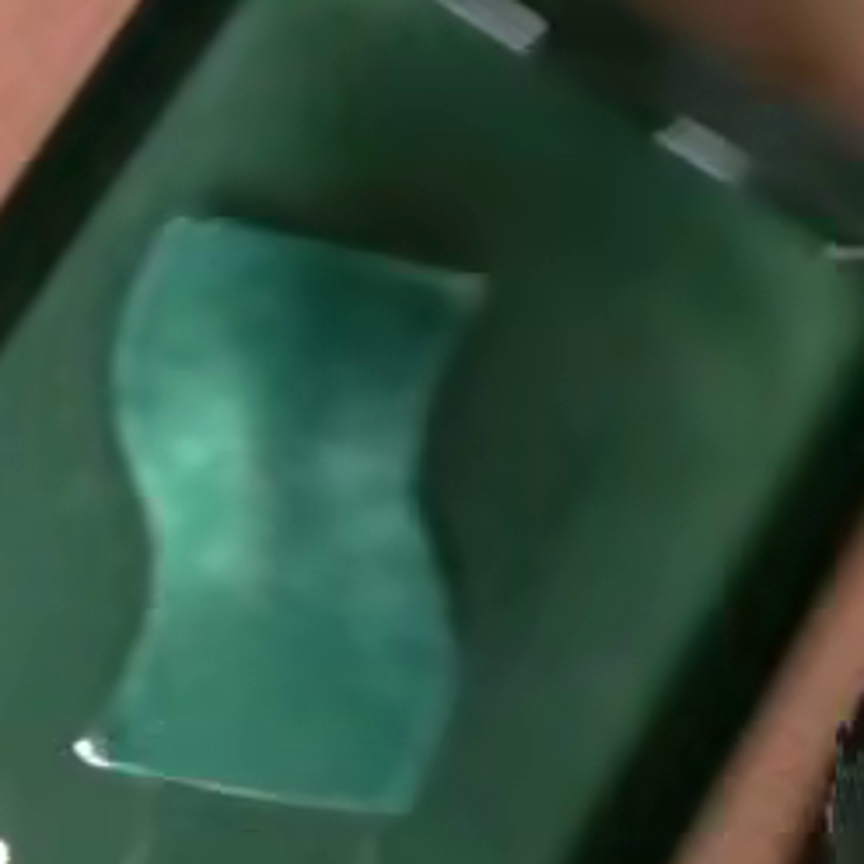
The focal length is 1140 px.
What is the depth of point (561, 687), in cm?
25.9
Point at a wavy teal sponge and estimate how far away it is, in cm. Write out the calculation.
Pixel: (285, 536)
Edge pixels: (259, 794), (305, 243)
Span in the image = √((305 - 259)² + (794 - 243)²) = 553 px
True span ≈ 12.4 cm
Depth = focal length × true span / span in the image = 1140 × 12.4 / 553 = 25.6 cm
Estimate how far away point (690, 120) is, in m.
0.270
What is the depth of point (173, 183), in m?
0.258
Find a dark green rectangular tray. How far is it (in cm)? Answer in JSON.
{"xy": [704, 414], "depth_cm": 26.7}
